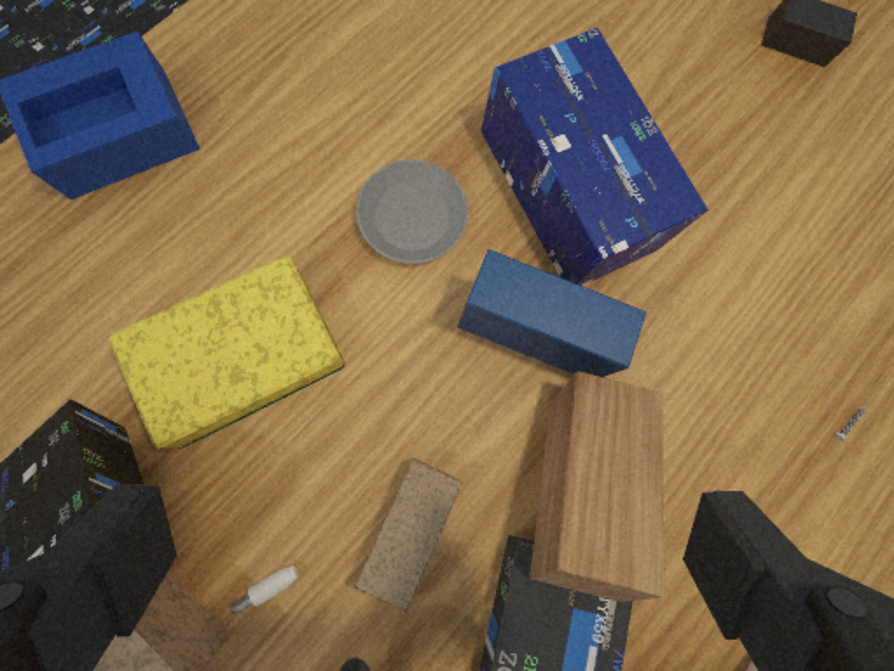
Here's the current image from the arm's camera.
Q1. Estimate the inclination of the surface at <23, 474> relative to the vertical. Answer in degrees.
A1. 50

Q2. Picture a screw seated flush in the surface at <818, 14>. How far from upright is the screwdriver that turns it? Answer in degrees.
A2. 0

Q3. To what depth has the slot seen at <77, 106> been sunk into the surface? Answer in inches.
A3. 0.6

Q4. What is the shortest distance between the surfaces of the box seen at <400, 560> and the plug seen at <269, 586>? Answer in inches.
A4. 1.1

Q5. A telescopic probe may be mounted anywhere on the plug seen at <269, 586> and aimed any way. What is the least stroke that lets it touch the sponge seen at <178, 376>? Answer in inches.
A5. 3.0

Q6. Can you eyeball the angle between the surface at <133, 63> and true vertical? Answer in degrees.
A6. 90

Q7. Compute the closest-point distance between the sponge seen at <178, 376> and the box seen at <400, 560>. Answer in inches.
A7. 2.4

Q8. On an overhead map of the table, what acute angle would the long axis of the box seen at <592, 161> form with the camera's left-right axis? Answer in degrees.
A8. 64

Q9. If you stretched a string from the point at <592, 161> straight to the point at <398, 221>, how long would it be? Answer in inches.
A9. 4.3

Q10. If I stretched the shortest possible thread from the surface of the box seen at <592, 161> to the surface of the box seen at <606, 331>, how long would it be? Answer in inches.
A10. 0.6

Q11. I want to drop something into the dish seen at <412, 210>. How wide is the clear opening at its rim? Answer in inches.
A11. 2.3

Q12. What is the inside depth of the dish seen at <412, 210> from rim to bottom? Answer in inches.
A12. 0.3

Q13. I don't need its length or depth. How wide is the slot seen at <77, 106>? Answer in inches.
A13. 1.1

